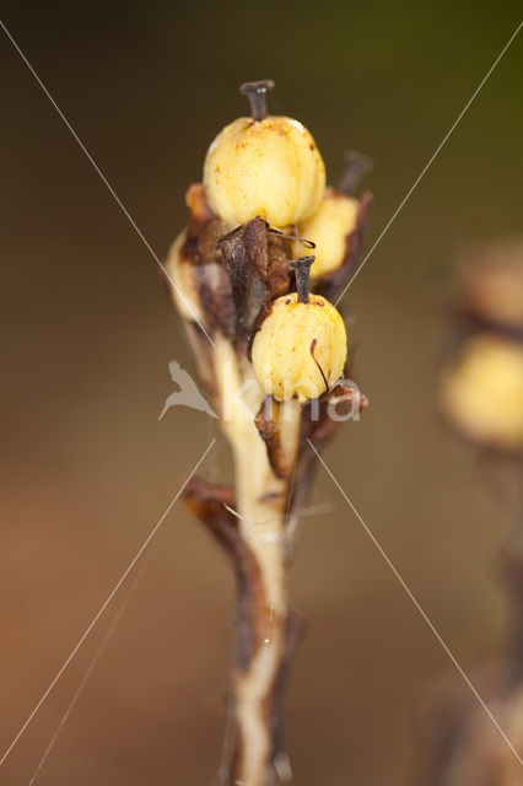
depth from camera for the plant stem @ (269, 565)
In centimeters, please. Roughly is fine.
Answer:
9 centimeters
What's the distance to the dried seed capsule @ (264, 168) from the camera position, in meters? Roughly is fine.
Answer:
0.08 meters
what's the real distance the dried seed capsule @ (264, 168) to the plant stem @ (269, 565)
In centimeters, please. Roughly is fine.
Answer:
3 centimeters
